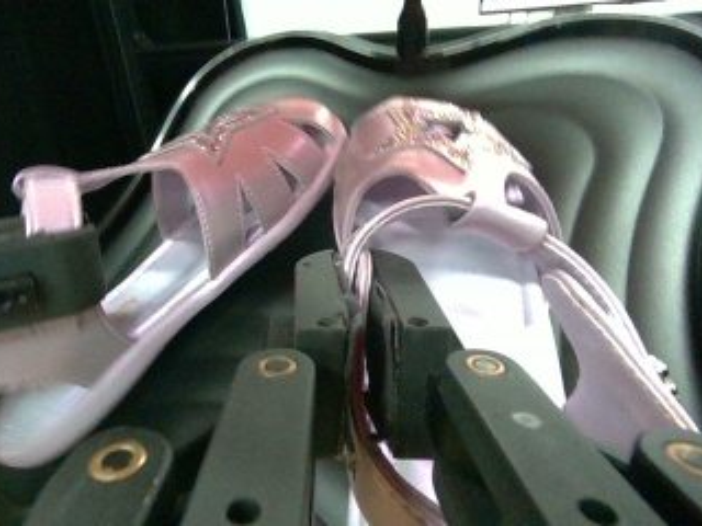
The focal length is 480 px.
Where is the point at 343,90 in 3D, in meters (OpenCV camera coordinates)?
(-0.005, -0.093, 0.258)

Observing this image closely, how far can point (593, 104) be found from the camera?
0.691 ft

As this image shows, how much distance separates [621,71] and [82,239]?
22.5 centimetres

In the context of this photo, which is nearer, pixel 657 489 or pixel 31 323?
pixel 657 489

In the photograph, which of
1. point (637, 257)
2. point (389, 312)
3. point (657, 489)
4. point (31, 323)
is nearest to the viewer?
point (657, 489)

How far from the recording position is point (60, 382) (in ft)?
0.48

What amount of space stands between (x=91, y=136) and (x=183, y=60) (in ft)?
1.09

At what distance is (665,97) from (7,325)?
0.25 meters

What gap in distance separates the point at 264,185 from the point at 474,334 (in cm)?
9.4

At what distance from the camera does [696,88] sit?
20.2cm

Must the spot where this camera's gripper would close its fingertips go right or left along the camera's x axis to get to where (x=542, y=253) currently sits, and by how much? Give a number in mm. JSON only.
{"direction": "right", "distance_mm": 54}

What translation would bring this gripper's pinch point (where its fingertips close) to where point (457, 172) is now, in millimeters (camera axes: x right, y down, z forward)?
(29, -31, 18)

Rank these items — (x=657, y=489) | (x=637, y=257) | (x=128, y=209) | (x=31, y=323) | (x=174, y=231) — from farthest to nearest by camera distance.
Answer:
(x=128, y=209)
(x=174, y=231)
(x=637, y=257)
(x=31, y=323)
(x=657, y=489)

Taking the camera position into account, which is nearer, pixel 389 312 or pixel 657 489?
pixel 657 489

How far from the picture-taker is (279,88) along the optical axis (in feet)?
0.91

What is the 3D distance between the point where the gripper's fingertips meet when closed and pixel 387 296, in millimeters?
25

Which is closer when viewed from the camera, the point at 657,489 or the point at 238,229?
the point at 657,489

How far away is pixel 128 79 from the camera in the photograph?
117.5 centimetres

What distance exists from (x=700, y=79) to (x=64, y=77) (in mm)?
1321

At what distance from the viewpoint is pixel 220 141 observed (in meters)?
0.18

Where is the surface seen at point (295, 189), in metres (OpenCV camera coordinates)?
(-0.023, -0.029, 0.189)

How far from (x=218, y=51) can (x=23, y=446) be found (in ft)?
3.75

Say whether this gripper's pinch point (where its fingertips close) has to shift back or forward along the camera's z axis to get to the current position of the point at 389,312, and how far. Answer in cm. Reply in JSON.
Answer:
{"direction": "back", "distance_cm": 2.9}

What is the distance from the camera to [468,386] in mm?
67

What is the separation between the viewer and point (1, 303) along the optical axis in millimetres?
118

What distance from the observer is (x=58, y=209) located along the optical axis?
136 mm

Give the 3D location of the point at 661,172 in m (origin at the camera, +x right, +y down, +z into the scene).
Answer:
(0.113, -0.034, 0.185)
